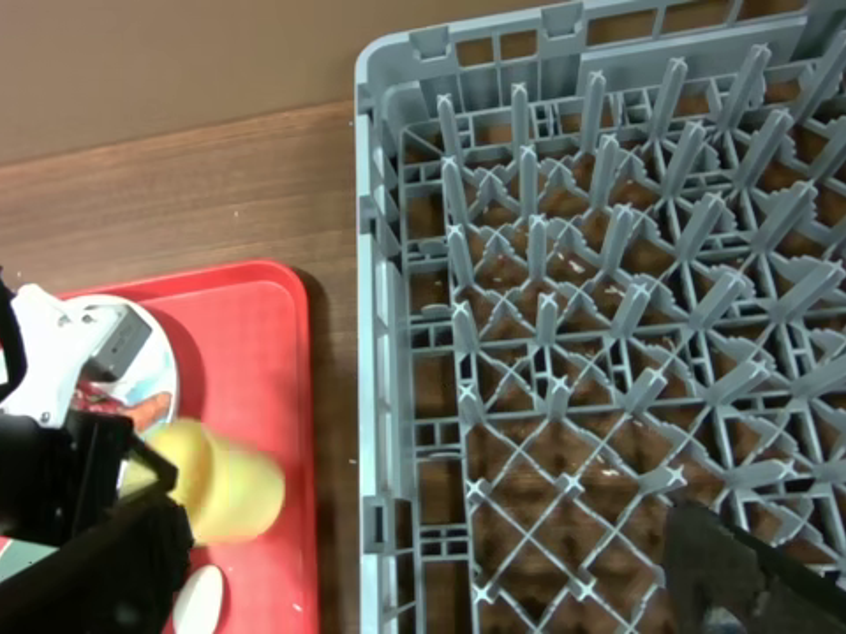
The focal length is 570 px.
How far should the end effector advance along its axis to be level with the carrot?
290 mm
Relative to the TCP, is the carrot off to the right? Return a boolean.
false
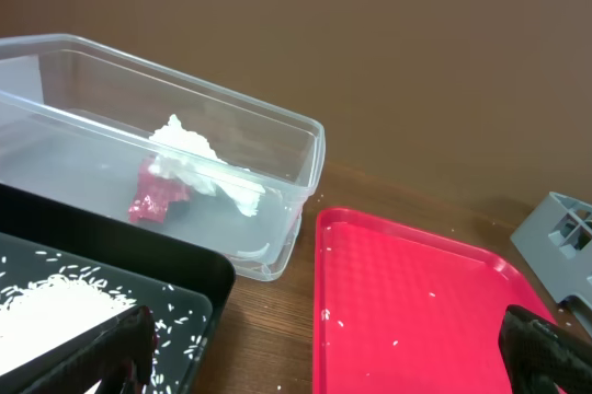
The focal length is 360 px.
How far should the end effector advance along its axis to be level with the white tissue?
190 mm
Relative to the TCP, is the white tissue off to the right? Return a boolean.
false
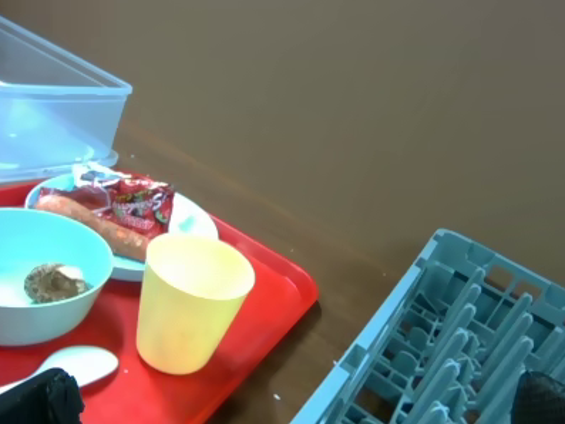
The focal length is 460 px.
How far should the end effector advance along its axis to be level with the small brown food scrap near <53, 282>?
209 mm
Relative to the TCP, is the carrot off to the right? Return a boolean.
false
